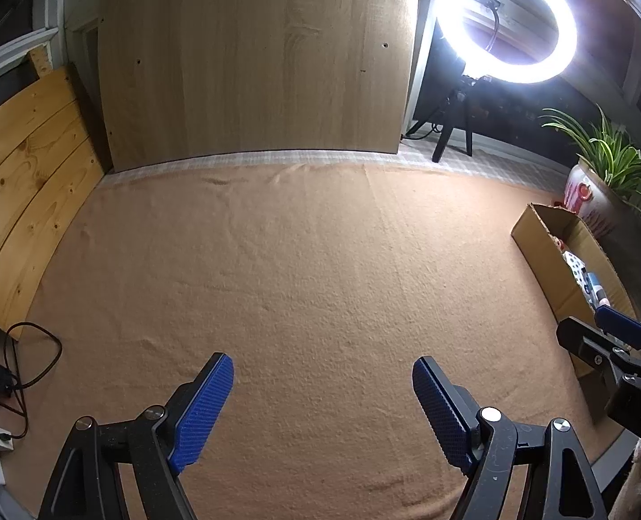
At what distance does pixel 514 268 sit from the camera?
314 millimetres

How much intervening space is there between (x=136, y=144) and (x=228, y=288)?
14.64 inches

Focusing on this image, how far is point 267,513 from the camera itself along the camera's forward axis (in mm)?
135

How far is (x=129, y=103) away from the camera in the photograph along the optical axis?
0.339 meters

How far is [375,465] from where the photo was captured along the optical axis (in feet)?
0.547

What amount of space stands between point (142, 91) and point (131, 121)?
0.195 ft

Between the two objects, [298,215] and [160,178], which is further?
[160,178]

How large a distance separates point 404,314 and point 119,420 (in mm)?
294

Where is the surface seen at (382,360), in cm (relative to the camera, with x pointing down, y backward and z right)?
(8.8, -22.7, 5.5)

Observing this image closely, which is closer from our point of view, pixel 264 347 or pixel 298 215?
pixel 264 347

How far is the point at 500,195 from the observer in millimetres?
433

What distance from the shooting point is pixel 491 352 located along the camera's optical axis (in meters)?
0.233

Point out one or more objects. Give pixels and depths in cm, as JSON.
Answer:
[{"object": "wood-grain panel", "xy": [255, 67], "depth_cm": 35.4}]

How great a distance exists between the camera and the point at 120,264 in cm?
27.5

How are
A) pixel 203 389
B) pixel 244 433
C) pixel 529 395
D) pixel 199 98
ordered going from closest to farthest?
pixel 203 389
pixel 244 433
pixel 529 395
pixel 199 98

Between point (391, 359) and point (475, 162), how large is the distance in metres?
0.513

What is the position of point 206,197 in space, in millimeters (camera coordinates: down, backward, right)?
(-90, -357, -159)

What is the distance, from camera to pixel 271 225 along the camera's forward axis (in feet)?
1.066
